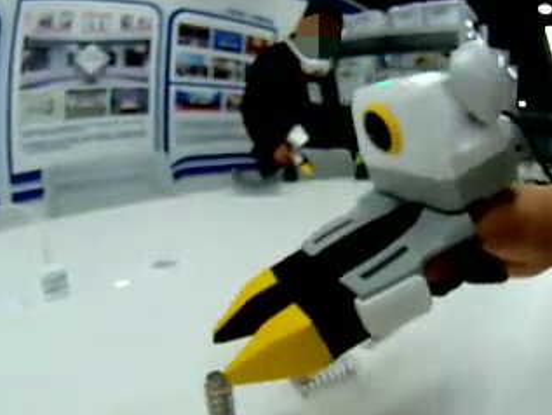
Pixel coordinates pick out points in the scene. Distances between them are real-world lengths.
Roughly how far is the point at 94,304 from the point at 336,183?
1.209 meters

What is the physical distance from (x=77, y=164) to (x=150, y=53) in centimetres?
144.5

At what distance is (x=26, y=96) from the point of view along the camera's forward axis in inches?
64.35

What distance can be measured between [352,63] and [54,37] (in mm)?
2443

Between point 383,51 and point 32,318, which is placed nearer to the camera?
point 32,318

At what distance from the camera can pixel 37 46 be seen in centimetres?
160.9

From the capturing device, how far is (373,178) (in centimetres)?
21.0

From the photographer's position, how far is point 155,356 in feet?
0.941

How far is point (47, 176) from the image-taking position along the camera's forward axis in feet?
2.972

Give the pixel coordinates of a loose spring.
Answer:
(326, 377)

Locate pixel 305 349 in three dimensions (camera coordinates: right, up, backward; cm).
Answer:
(1.2, -6.1, -15.1)

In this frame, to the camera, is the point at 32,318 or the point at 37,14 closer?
the point at 32,318

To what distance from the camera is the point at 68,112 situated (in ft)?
6.009

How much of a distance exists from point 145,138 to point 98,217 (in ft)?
4.755

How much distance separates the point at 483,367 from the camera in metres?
0.252

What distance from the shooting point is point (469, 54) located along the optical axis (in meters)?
0.139

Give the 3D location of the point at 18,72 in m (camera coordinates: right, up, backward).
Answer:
(-1.408, 0.785, -1.564)

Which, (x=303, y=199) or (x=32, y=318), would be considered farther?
(x=303, y=199)
